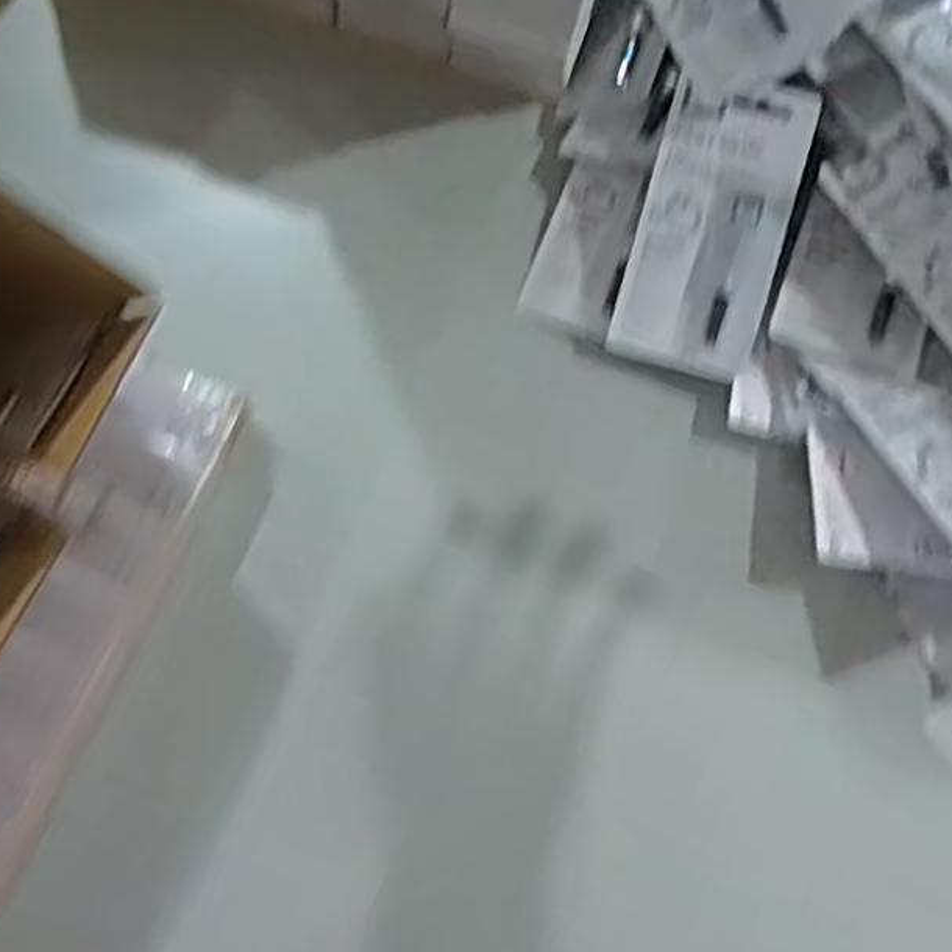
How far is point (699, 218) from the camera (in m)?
0.603
